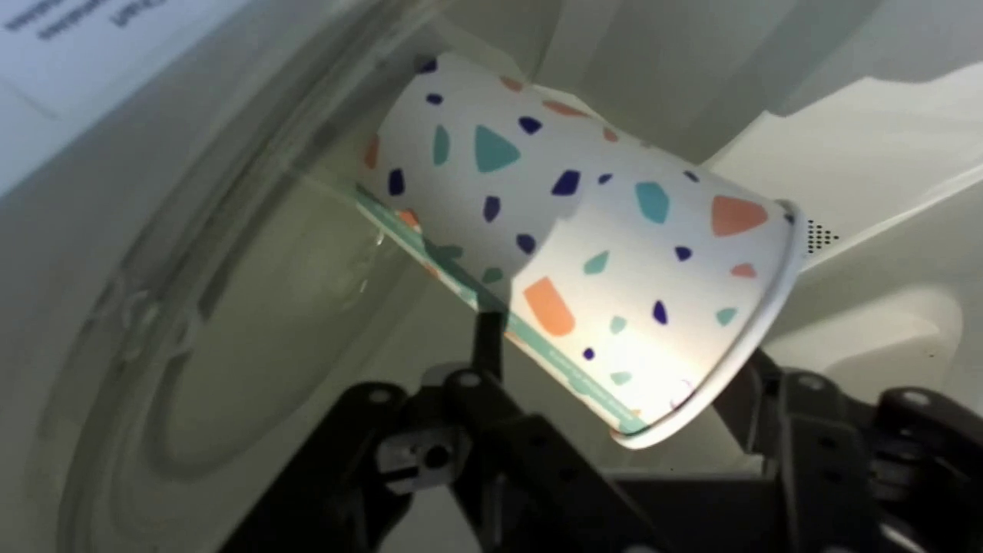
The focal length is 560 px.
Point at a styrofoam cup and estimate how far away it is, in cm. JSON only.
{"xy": [553, 207], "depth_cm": 14.3}
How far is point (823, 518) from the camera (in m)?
0.075
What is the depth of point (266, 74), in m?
0.113
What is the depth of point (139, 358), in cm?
12.9
